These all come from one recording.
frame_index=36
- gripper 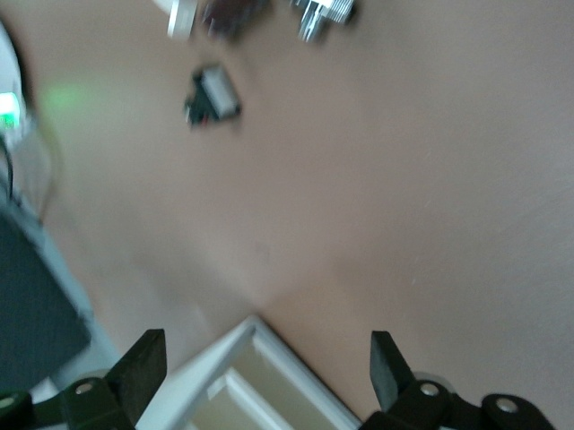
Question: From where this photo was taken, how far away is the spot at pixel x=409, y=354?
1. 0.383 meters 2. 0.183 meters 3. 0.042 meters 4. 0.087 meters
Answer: 1

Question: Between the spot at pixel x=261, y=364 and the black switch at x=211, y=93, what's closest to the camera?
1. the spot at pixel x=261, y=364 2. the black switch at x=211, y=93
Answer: 2

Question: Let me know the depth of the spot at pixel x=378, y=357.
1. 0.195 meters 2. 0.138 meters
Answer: 2

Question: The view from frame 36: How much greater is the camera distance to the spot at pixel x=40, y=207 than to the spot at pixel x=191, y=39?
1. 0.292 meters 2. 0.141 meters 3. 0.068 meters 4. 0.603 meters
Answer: 1

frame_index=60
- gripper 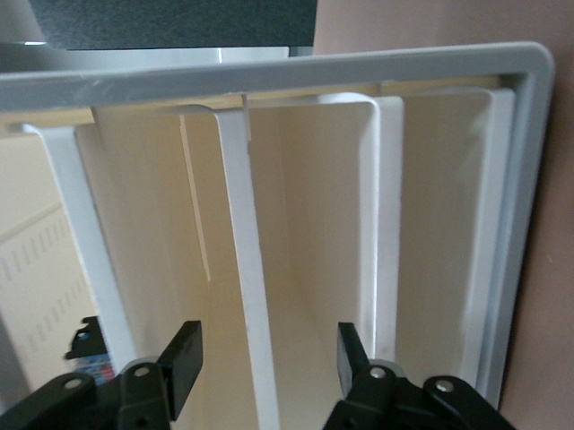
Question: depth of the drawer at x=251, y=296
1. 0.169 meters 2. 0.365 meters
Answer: 1

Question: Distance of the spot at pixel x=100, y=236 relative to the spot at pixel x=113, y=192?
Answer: 0.025 meters

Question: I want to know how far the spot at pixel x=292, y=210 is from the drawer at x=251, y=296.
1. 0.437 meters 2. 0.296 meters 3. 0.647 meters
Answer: 2

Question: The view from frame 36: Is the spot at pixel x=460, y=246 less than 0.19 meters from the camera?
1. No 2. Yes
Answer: 1

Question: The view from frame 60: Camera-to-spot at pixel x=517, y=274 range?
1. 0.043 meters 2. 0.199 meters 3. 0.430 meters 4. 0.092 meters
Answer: 2

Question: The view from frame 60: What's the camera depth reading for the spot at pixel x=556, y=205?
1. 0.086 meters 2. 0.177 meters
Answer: 2

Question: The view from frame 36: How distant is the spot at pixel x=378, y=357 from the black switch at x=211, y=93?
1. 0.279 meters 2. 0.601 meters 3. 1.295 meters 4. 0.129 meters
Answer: 1

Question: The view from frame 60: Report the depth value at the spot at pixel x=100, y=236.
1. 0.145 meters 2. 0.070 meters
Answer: 1

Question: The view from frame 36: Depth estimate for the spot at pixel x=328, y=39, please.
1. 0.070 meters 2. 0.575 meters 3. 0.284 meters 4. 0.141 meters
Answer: 3

